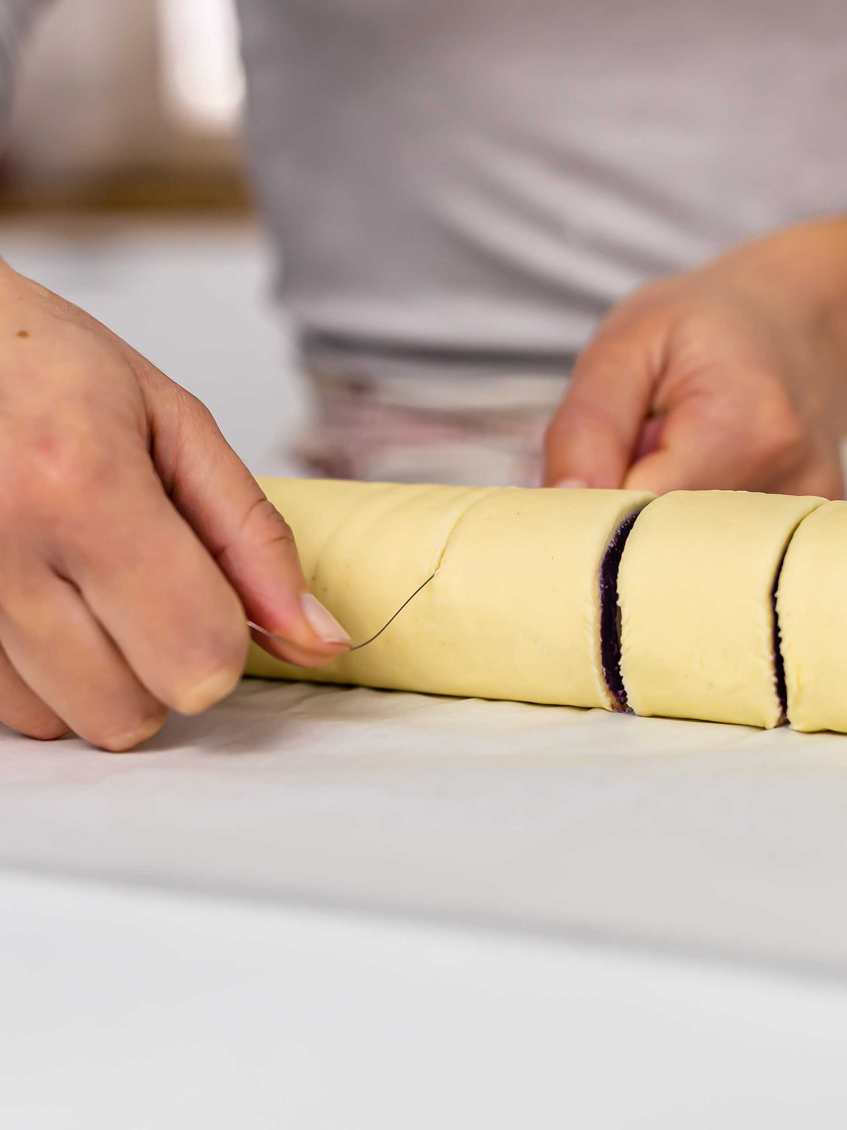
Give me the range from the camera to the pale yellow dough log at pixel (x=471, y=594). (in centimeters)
37.2
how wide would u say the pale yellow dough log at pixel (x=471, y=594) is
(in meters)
0.046
